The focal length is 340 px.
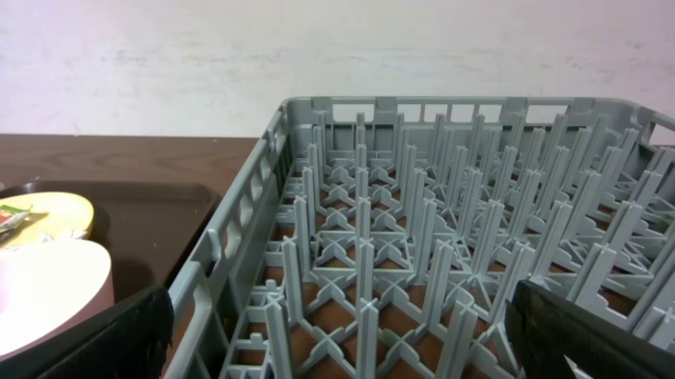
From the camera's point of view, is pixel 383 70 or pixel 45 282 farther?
pixel 383 70

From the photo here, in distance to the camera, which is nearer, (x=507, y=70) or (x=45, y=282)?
(x=45, y=282)

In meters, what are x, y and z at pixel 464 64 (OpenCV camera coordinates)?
(0.205, -0.194, 0.536)

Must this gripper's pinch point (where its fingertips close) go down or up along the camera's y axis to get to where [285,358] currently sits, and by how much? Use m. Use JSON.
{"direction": "down", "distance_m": 0.076}

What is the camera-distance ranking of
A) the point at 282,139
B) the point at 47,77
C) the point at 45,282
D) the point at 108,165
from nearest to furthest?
1. the point at 45,282
2. the point at 282,139
3. the point at 108,165
4. the point at 47,77

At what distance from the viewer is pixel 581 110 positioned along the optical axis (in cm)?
48.5

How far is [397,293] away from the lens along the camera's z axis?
0.301 m

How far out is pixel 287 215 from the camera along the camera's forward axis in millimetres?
408

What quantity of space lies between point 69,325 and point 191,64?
0.461 metres

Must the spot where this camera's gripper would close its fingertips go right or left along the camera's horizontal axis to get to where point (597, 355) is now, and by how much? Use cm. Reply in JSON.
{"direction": "right", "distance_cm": 5.0}

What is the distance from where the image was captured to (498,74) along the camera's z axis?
0.538 metres

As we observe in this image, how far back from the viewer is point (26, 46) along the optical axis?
593mm

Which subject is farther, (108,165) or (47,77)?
(47,77)

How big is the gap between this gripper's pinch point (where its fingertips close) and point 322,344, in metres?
0.182

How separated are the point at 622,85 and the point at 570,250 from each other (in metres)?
0.356

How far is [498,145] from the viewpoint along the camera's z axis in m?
0.506

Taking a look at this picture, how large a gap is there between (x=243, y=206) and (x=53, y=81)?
56.1 cm

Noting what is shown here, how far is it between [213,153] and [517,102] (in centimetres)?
47.7

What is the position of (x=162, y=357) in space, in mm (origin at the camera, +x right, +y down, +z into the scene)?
(-46, 46, 91)

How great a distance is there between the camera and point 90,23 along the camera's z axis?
1.848 ft

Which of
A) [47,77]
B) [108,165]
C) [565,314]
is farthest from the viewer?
[47,77]

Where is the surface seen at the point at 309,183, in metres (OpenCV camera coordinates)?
(-0.025, -0.004, 0.352)

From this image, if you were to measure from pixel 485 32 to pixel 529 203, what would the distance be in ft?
0.988

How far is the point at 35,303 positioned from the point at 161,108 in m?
0.422

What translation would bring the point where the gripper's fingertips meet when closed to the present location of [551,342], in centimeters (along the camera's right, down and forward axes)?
(5.0, 0.1, -1.6)

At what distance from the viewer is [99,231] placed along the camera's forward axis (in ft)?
1.267

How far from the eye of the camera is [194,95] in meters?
0.609
